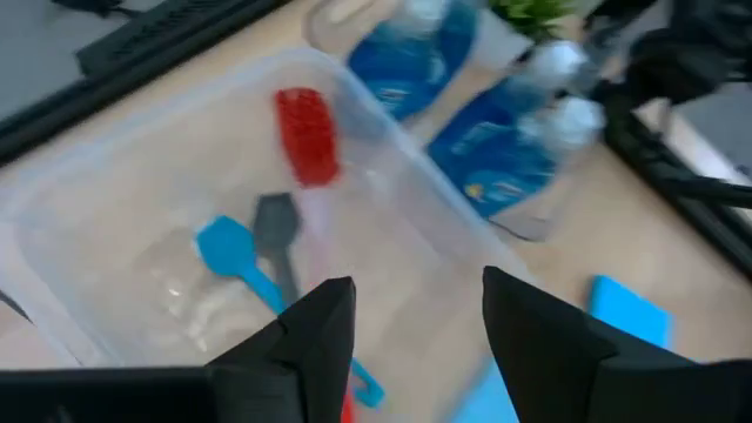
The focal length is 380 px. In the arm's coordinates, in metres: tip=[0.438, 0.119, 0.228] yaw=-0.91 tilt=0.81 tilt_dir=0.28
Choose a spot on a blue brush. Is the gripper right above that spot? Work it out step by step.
Blue brush: pixel (226, 236)
Where the gripper would land: (290, 339)
Error right in the picture ≈ -0.059 m
Error up in the picture ≈ 0.071 m
Picture right, in the arm's axes = (cos(yaw), sin(yaw)) = (cos(-0.91), sin(-0.91)) = (0.614, -0.790)
Picture up, in the arm's axes = (-sin(yaw), cos(yaw)) = (0.790, 0.614)
Move = error right × picture right + error up × picture up = -0.059 × (0.614, -0.790) + 0.071 × (0.790, 0.614) = (0.020, 0.090) m
New position = tip + move = (0.438, 0.119) + (0.020, 0.090) = (0.458, 0.209) m
Distance to move = √(0.020² + 0.090²) = 0.092 m
Lined up (within 0.02 m)? 0.092 ≥ 0.02, so no
